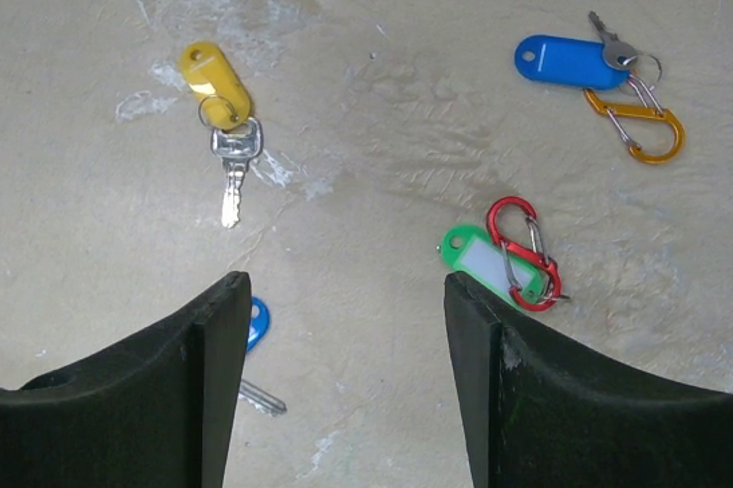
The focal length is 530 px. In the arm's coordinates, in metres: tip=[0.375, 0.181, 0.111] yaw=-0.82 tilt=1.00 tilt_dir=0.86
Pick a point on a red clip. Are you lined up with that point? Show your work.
Red clip: at (536, 256)
Spot straight below the gripper: (381, 280)
Gap right in the picture ≈ 0.068 m
Gap up in the picture ≈ 0.010 m
Picture right, in the arm's axes = (cos(yaw), sin(yaw)) = (cos(-0.82), sin(-0.82)) = (0.682, -0.731)
Picture up, in the arm's axes = (-sin(yaw), cos(yaw)) = (0.731, 0.682)
Move = gap right × picture right + gap up × picture up = 0.068 × (0.682, -0.731) + 0.010 × (0.731, 0.682) = (0.054, -0.043) m
Target = tip + move = (0.375, 0.181) + (0.054, -0.043) = (0.429, 0.138) m
Distance to move = √(0.054² + (-0.043)²) = 0.069 m
Lined up (within 0.02 m)? 0.069 ≥ 0.02, so no
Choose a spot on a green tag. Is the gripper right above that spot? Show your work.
Green tag: at (468, 250)
Spot straight below the gripper: (381, 280)
Gap right in the picture ≈ 0.040 m
Gap up in the picture ≈ 0.013 m
Picture right, in the arm's axes = (cos(yaw), sin(yaw)) = (cos(-0.82), sin(-0.82)) = (0.682, -0.731)
Picture up, in the arm's axes = (-sin(yaw), cos(yaw)) = (0.731, 0.682)
Move = gap right × picture right + gap up × picture up = 0.040 × (0.682, -0.731) + 0.013 × (0.731, 0.682) = (0.037, -0.020) m
Target = tip + move = (0.375, 0.181) + (0.037, -0.020) = (0.412, 0.161) m
Distance to move = √(0.037² + (-0.020)²) = 0.042 m
Lined up (within 0.02 m)? 0.042 ≥ 0.02, so no
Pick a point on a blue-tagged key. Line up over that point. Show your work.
Blue-tagged key: at (570, 62)
Spot straight below the gripper: (381, 280)
Gap right in the picture ≈ 0.086 m
Gap up in the picture ≈ 0.095 m
Picture right, in the arm's axes = (cos(yaw), sin(yaw)) = (cos(-0.82), sin(-0.82)) = (0.682, -0.731)
Picture up, in the arm's axes = (-sin(yaw), cos(yaw)) = (0.731, 0.682)
Move = gap right × picture right + gap up × picture up = 0.086 × (0.682, -0.731) + 0.095 × (0.731, 0.682) = (0.128, 0.002) m
Target = tip + move = (0.375, 0.181) + (0.128, 0.002) = (0.503, 0.183) m
Distance to move = √(0.128² + 0.002²) = 0.128 m
Already lined up (within 0.02 m)? 0.128 ≥ 0.02, so no
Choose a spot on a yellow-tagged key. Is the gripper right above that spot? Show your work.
Yellow-tagged key: at (221, 93)
Spot straight below the gripper: (381, 280)
Gap right in the picture ≈ -0.075 m
Gap up in the picture ≈ 0.089 m
Picture right, in the arm's axes = (cos(yaw), sin(yaw)) = (cos(-0.82), sin(-0.82)) = (0.682, -0.731)
Picture up, in the arm's axes = (-sin(yaw), cos(yaw)) = (0.731, 0.682)
Move = gap right × picture right + gap up × picture up = -0.075 × (0.682, -0.731) + 0.089 × (0.731, 0.682) = (0.014, 0.116) m
Target = tip + move = (0.375, 0.181) + (0.014, 0.116) = (0.389, 0.297) m
Distance to move = √(0.014² + 0.116²) = 0.117 m
Lined up (within 0.02 m)? 0.117 ≥ 0.02, so no
